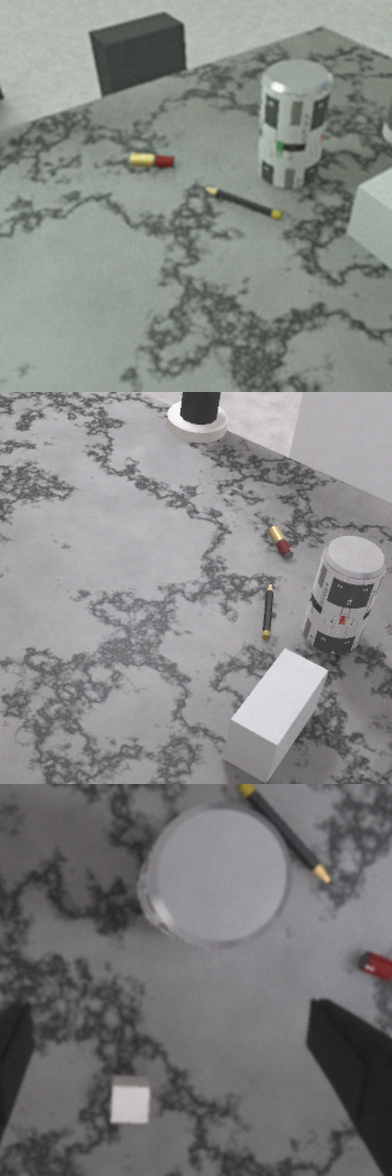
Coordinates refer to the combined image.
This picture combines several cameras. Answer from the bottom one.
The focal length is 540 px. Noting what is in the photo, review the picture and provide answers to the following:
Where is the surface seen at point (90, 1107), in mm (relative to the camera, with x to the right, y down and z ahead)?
(-73, 88, 368)

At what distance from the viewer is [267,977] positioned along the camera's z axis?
37.6cm

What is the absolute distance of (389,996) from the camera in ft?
1.282

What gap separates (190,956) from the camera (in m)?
0.366

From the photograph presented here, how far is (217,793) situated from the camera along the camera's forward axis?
35.6 centimetres

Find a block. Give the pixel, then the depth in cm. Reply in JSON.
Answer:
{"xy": [131, 1099], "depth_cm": 34.8}

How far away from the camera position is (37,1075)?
1.182ft

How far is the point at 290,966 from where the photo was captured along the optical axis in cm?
37.7

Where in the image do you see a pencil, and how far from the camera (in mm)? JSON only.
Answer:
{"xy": [285, 829], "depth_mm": 357}

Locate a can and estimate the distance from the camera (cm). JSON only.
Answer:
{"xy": [216, 876], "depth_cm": 24.0}

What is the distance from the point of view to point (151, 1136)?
377 millimetres

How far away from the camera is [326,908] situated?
376 mm
